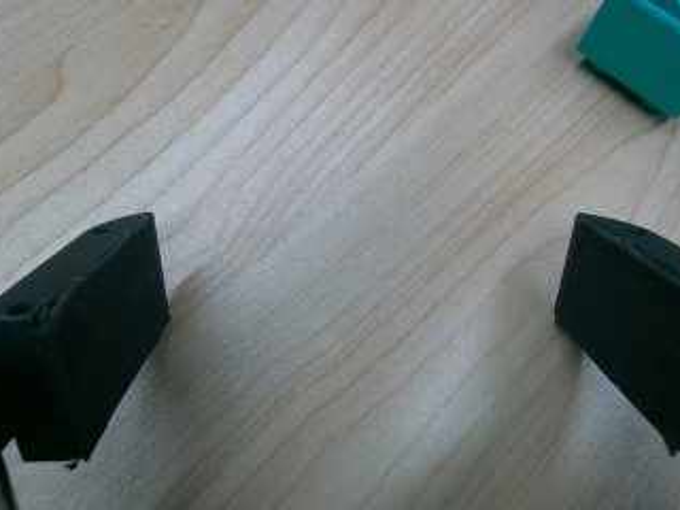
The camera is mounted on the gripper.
dist point column 632, row 20 to point column 166, row 460? Give it in centimeters. Leave out the unit.
14.0
Of the two, point column 566, row 324 and point column 81, row 392, which is closest to the camera?
point column 81, row 392
Estimate the camera's range to point column 632, row 20. Give it in centimeters. Leave out the unit.
10.8
Roughly how far is point column 47, row 28 from point column 109, row 277 in the actual scene? Give it in centimeters. Leave out the unit.
10.1
What's the distance from my viewpoint to point column 109, row 277? Give it in centimeters. Leave out the unit.
6.9
Which one's further back, point column 166, row 460 or point column 47, row 28?
point column 47, row 28
